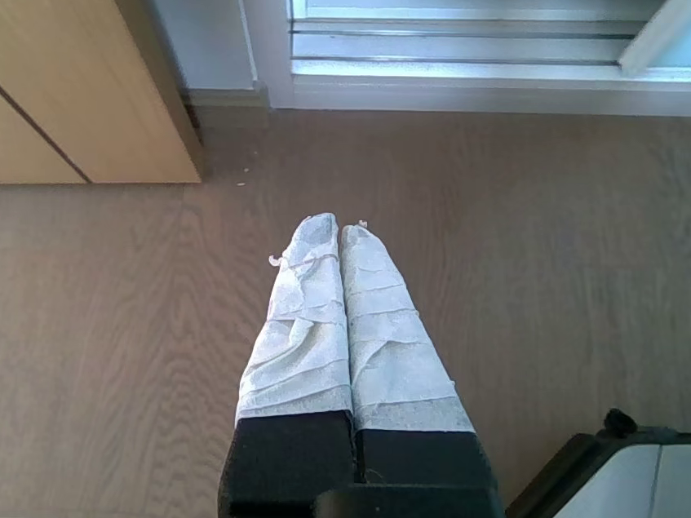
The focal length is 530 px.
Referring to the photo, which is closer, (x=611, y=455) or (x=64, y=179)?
(x=611, y=455)

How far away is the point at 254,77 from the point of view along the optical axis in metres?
0.677

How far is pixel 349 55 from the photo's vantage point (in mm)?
715

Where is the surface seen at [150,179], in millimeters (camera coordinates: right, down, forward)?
(-259, -105, 681)

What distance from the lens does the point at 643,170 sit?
0.772m

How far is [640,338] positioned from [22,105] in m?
0.757

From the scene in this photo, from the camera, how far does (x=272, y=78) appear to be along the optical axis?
27.24 inches

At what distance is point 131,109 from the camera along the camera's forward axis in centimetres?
51.8

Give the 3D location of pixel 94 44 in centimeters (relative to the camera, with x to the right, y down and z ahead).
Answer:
(-20.9, -17.9, 42.1)

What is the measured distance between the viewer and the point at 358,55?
0.716 m

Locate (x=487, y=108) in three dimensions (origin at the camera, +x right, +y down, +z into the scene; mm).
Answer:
(196, -212, 776)

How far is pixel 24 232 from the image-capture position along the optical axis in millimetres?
674

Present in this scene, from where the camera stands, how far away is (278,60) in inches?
25.91

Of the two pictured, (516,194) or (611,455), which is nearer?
(611,455)

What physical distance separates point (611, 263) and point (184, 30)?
1.971 ft

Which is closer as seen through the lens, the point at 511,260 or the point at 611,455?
the point at 611,455

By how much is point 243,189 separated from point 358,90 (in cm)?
20.7

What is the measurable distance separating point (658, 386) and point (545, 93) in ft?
1.302

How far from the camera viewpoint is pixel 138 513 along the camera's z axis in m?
0.591

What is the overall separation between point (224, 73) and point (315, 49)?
134 mm

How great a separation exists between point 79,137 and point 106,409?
0.325m
